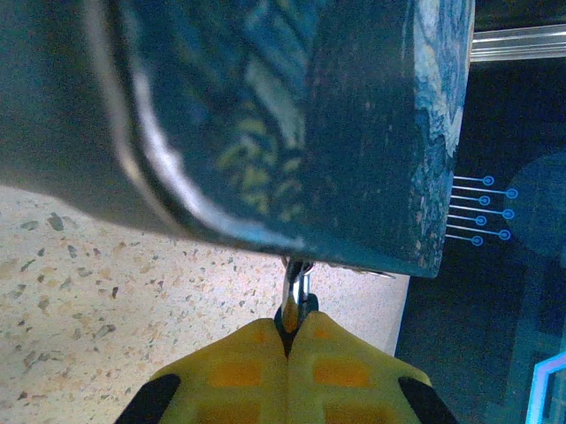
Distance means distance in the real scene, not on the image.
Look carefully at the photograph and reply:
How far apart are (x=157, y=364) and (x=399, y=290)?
0.461 m

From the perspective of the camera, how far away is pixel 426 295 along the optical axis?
628 mm

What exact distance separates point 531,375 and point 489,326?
0.285ft

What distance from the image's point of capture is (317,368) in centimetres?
6.7

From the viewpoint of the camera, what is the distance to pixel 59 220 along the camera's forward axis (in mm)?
90

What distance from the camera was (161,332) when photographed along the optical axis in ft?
0.414

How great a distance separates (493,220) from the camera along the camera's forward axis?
1.970 feet

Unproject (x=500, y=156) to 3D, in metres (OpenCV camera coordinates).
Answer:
(0.392, -0.098, 0.613)

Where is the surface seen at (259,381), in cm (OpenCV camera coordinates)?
(-0.4, 3.1, 6.2)

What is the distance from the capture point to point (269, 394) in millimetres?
57

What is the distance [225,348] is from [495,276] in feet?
2.095

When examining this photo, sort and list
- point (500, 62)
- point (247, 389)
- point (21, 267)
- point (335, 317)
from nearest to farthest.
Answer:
point (247, 389) < point (21, 267) < point (335, 317) < point (500, 62)

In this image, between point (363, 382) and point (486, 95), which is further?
point (486, 95)

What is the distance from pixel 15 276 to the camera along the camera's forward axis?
0.083 m

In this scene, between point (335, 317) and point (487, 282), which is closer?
point (335, 317)

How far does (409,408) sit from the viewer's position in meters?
0.054

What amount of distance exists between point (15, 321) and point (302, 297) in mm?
72
